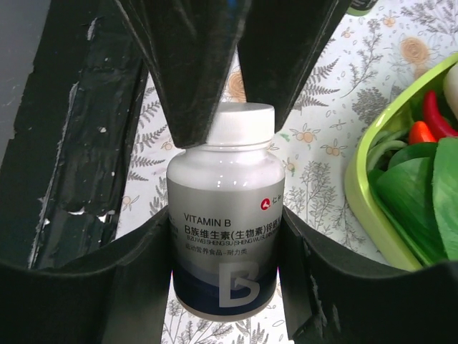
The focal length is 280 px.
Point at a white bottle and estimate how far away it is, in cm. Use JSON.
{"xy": [226, 182], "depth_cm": 10.0}
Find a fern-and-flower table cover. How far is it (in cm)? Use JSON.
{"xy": [376, 53], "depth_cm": 36.3}
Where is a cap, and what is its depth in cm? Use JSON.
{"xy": [240, 123], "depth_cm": 9.9}
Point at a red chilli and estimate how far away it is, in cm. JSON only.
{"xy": [439, 127], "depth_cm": 26.5}
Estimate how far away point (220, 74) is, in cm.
8.2
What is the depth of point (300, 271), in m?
0.097
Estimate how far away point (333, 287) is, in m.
0.066
